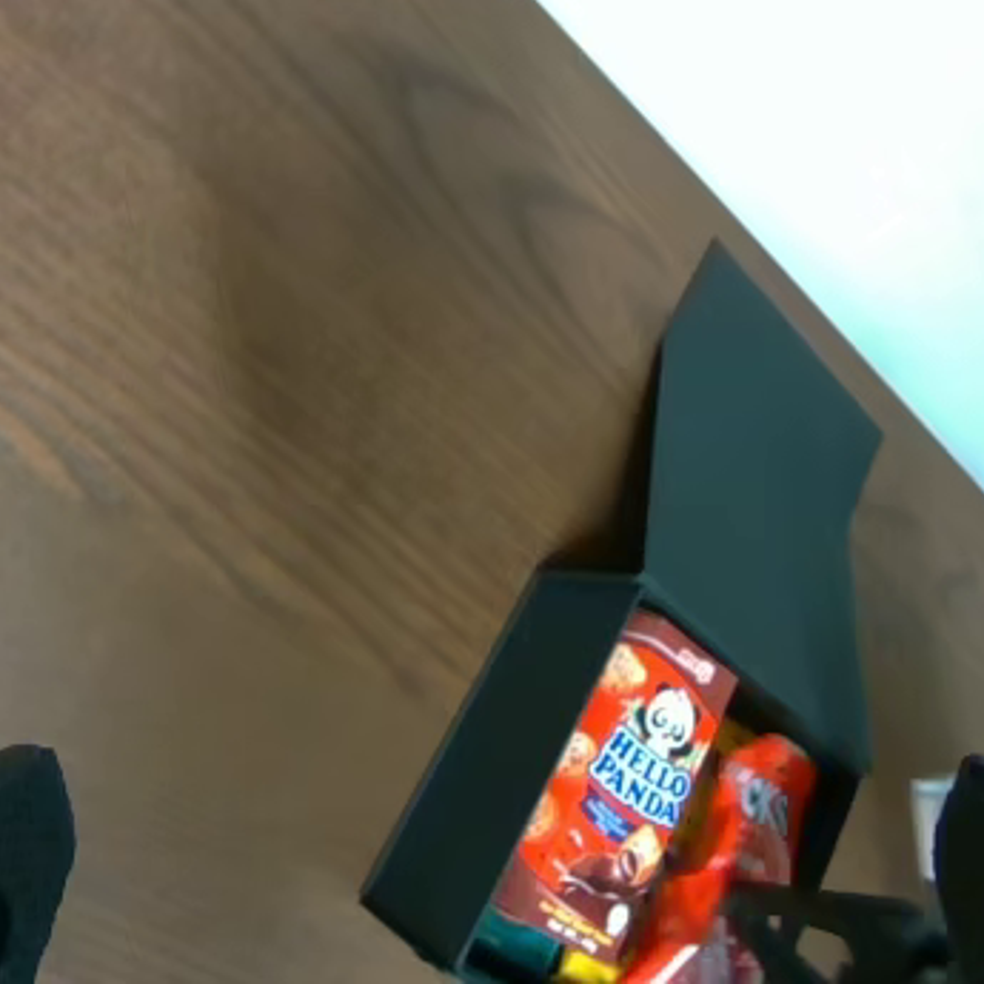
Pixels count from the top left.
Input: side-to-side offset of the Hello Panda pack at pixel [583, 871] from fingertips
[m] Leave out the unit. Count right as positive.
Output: 0.036
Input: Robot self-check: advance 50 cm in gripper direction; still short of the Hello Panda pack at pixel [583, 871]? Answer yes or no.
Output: no
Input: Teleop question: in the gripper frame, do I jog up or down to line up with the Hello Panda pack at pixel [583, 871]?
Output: down
